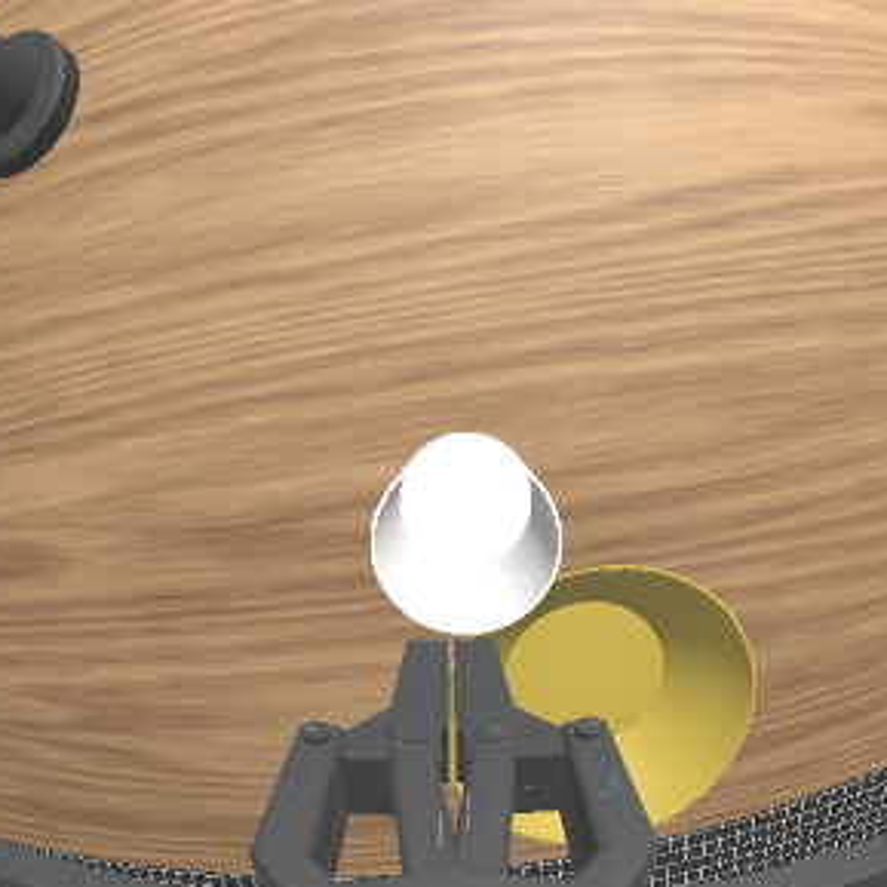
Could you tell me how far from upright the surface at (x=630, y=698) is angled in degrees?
89
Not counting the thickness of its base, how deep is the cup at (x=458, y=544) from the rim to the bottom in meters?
0.082
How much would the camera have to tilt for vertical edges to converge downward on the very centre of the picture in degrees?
5
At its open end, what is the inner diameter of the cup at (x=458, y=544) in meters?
0.061
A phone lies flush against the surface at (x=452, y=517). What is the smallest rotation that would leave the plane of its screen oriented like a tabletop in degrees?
0
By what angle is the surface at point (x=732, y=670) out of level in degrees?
60
